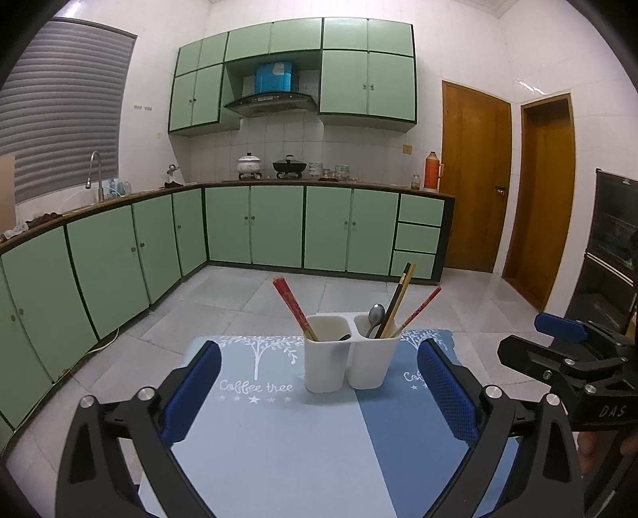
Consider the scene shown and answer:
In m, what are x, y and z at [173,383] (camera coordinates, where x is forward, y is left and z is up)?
(0.076, 0.057, -0.044)

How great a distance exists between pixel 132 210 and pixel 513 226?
11.092 feet

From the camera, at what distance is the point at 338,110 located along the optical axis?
1.630 metres

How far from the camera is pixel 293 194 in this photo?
1859 millimetres

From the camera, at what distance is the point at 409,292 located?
185.6cm

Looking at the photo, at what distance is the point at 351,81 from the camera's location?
4.956 feet

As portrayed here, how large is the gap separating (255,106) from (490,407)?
2.350m

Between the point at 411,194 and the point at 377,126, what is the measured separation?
790mm

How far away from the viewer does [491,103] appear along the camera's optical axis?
1.650 meters

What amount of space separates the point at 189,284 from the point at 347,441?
1.884m

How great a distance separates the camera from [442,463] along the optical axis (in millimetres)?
241

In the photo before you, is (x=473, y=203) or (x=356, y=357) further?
(x=473, y=203)

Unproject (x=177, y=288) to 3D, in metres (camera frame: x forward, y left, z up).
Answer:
(1.729, 1.136, -0.141)

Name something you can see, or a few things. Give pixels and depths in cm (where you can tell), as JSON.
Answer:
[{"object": "dark cabinet", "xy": [614, 255]}, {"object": "white two-compartment utensil holder", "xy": [342, 360], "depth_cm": 35.8}, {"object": "metal spoon", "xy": [375, 315], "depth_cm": 40.6}, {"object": "blue mat", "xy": [287, 446], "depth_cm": 28.5}]

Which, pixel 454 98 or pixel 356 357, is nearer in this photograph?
pixel 356 357

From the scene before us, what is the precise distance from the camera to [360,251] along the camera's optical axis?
1.959m

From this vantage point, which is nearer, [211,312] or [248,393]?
[248,393]

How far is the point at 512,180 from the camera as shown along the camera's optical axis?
1.915 m
